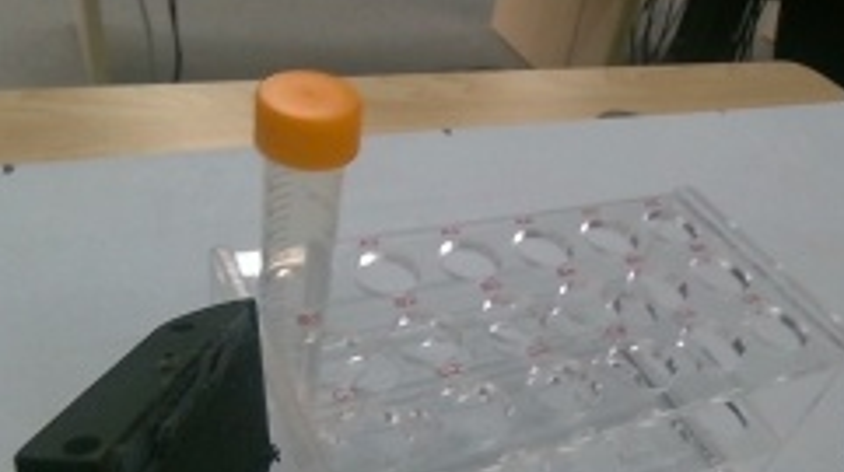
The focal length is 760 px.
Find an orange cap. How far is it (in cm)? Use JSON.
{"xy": [309, 103], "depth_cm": 14.6}
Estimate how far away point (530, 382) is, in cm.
17.8
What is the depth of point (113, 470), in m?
0.067
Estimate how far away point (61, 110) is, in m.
0.376
